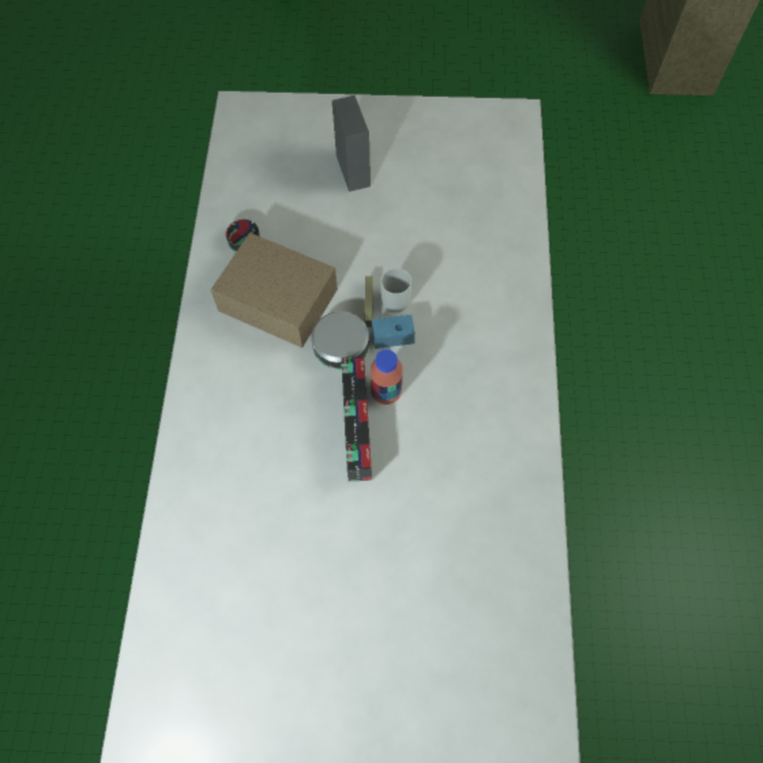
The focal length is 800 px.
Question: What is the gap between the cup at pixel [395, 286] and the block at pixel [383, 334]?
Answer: 0.023 metres.

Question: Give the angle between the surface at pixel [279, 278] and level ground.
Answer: 0 degrees.

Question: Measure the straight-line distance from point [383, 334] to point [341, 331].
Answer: 0.062 metres.

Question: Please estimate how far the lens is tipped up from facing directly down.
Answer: 26 degrees.

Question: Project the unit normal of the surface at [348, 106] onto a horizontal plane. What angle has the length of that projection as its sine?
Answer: 0 degrees.

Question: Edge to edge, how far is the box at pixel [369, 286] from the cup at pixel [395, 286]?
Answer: 0.014 metres.

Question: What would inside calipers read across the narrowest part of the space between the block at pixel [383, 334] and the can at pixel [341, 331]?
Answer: 0.008 metres.

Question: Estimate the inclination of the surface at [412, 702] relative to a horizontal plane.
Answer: 0 degrees.

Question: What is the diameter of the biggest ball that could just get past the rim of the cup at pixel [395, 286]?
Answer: 0.043 metres.

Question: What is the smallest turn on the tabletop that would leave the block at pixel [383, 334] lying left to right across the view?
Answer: 8 degrees.

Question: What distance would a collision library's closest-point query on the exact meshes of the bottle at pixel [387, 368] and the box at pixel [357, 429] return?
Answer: 0.007 metres.

